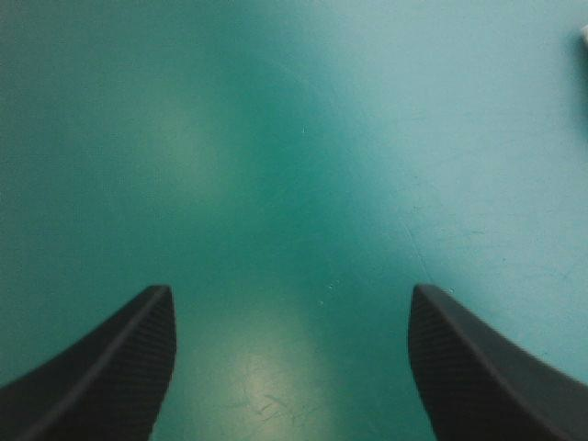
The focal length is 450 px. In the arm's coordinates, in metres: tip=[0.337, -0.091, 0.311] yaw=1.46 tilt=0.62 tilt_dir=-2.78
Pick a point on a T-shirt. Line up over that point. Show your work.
T-shirt: pixel (582, 35)
Where the gripper would land: (390, 291)
Offset right in the picture ≈ 0.145 m
Offset up in the picture ≈ 0.174 m
Picture right, in the arm's axes = (cos(yaw), sin(yaw)) = (cos(1.46), sin(1.46)) = (0.111, 0.994)
Picture up, in the arm's axes = (-sin(yaw), cos(yaw)) = (-0.994, 0.111)
Move = offset right × picture right + offset up × picture up = 0.145 × (0.111, 0.994) + 0.174 × (-0.994, 0.111) = (-0.157, 0.163) m
Goal = tip + move = (0.337, -0.091) + (-0.157, 0.163) = (0.180, 0.072) m
Length of the move = √((-0.157)² + 0.163²) = 0.226 m
Already lined up (within 0.02 m)? 0.226 ≥ 0.02, so no
